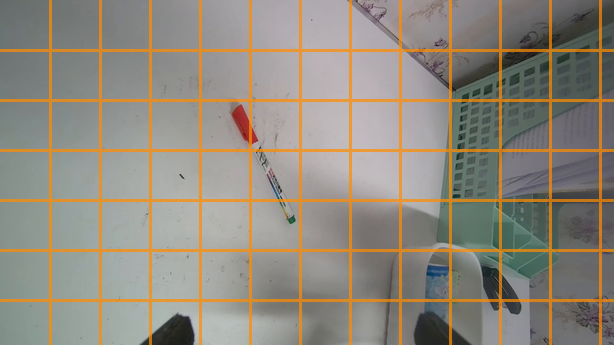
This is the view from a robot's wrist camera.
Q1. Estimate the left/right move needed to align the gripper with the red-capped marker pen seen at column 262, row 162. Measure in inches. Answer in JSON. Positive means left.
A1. {"left_in": 2.0}

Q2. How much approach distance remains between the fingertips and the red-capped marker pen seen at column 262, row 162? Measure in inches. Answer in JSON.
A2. {"estimate_in": 7.9}

